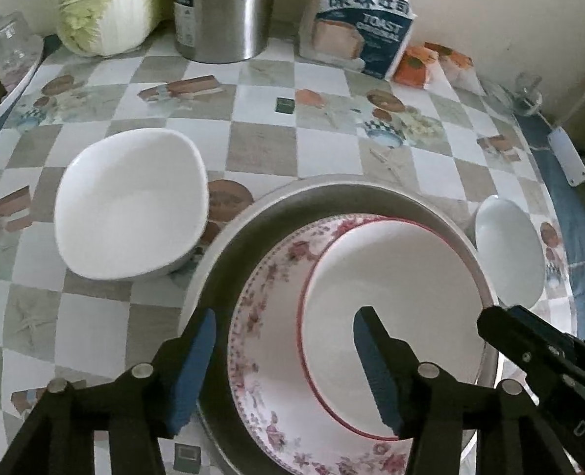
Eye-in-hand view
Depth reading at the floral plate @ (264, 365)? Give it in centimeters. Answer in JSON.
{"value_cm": 17.1}

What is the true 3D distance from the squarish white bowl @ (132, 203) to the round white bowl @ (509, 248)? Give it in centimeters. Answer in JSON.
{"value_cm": 37.3}

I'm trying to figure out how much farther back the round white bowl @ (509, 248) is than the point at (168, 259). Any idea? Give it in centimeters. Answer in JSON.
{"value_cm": 9.6}

